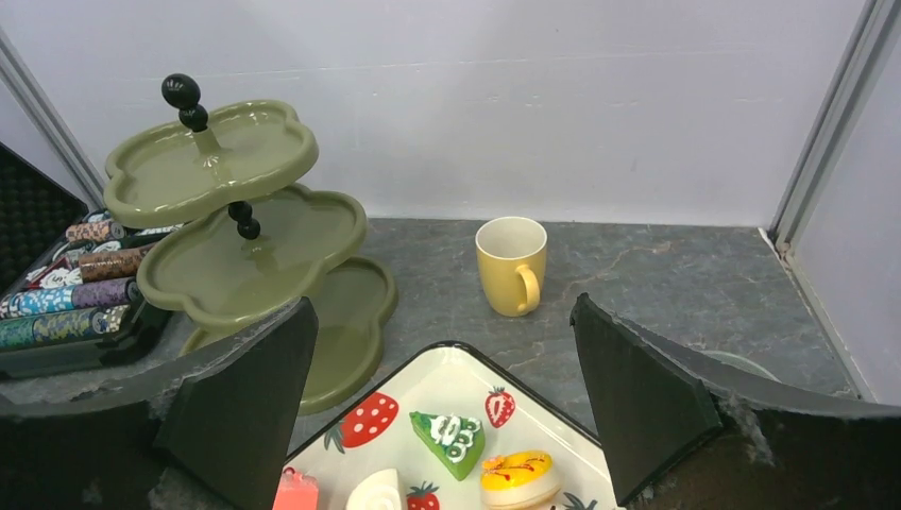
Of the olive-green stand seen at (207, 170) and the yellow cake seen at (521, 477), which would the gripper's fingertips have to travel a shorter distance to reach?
The yellow cake

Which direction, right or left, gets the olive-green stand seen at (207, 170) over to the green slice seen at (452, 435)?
Right

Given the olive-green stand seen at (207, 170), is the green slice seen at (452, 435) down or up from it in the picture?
Down

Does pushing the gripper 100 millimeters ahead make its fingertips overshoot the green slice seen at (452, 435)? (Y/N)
Y

